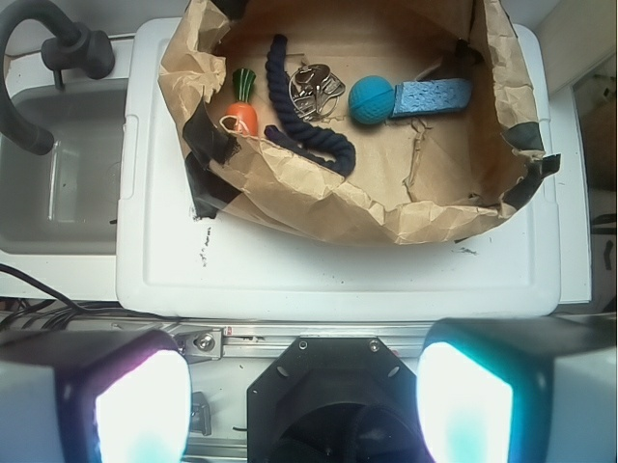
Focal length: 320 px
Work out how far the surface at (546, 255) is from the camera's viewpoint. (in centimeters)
28.3 cm

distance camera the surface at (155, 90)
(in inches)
11.7 in

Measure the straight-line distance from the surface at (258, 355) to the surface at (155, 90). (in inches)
10.4 in

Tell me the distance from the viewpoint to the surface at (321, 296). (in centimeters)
28.0 cm

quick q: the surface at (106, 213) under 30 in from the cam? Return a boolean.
True

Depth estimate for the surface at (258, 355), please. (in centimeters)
27.9 cm

